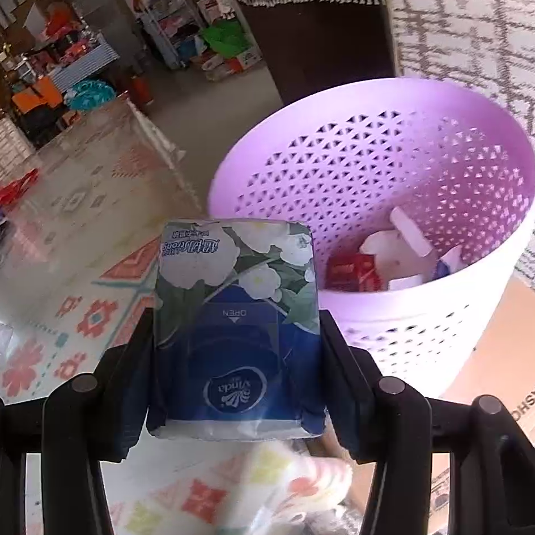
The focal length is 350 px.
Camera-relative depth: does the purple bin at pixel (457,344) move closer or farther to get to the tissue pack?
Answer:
closer
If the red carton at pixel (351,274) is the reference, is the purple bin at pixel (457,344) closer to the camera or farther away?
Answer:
closer
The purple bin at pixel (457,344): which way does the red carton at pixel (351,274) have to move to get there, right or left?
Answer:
right
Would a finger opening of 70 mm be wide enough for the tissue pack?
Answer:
yes
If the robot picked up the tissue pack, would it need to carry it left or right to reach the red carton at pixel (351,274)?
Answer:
right
